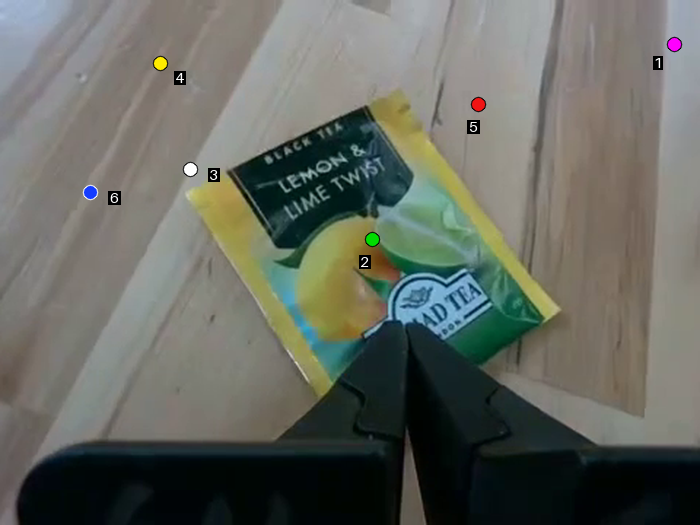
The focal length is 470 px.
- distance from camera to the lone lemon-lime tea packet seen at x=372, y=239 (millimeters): 113
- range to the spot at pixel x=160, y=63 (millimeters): 125
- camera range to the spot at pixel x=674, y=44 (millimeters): 156
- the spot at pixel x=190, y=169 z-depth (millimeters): 116
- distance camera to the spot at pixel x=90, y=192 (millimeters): 110
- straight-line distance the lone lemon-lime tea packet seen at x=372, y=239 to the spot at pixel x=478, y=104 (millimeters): 56
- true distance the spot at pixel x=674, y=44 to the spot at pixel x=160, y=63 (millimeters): 164
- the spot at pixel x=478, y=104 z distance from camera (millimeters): 135
